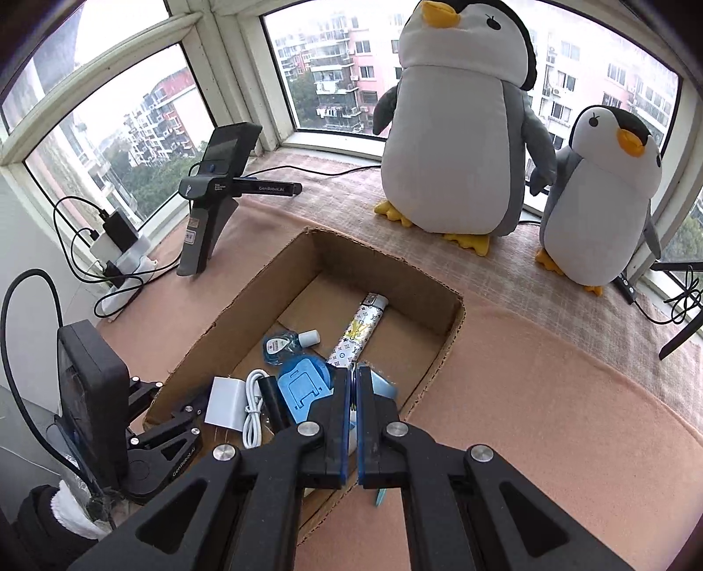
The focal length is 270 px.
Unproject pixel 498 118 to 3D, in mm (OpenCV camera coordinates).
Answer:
(126, -164, 170)

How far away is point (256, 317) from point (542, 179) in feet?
1.04

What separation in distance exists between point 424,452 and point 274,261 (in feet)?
0.68

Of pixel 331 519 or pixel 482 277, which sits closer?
pixel 331 519

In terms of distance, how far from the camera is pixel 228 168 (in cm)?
27.7

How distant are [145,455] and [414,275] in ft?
0.80

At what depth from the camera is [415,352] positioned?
0.23 metres

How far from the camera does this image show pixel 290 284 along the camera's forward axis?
0.864 ft

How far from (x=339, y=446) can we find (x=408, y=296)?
173 millimetres

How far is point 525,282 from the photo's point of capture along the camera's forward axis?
0.26 meters

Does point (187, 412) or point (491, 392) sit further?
point (491, 392)

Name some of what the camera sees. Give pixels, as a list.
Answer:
- power strip (119,264)

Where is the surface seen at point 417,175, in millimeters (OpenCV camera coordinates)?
(66, -135, 254)

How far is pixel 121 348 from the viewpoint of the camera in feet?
0.95

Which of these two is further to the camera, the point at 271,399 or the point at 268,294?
the point at 268,294

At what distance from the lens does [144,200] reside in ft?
1.23

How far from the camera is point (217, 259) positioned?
339 mm

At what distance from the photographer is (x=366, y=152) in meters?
0.40
